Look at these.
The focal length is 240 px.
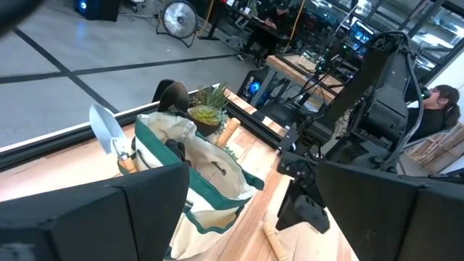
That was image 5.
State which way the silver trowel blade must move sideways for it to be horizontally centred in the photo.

right

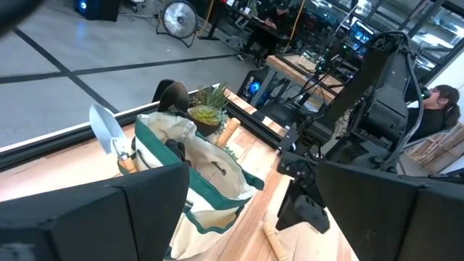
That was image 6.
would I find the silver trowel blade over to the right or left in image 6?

left

